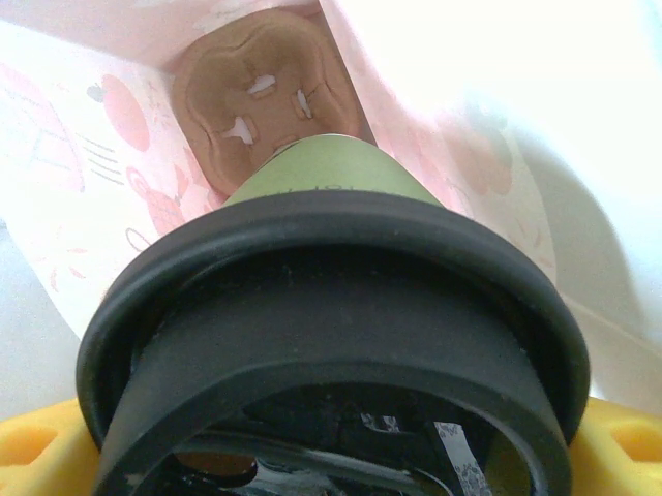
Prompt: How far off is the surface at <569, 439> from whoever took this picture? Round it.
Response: 7cm

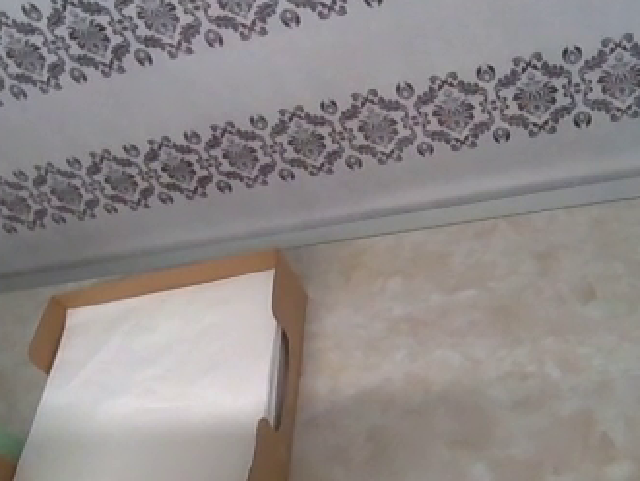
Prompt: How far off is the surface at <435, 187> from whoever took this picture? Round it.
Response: 63cm

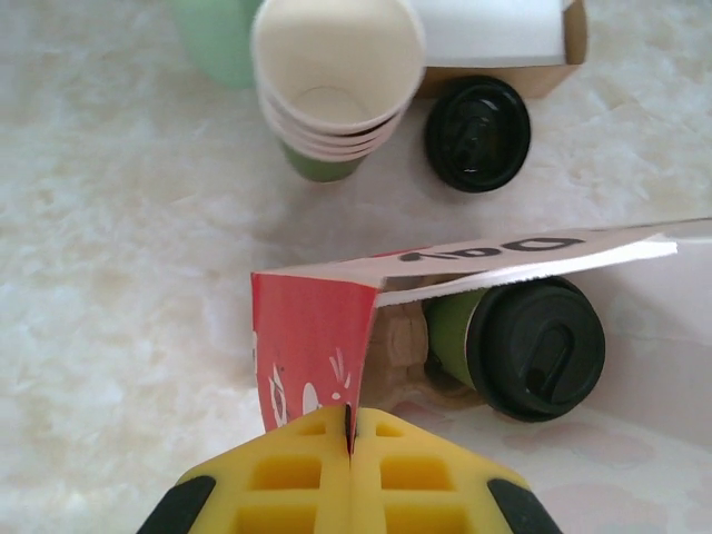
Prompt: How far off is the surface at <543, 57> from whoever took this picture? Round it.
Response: 36cm

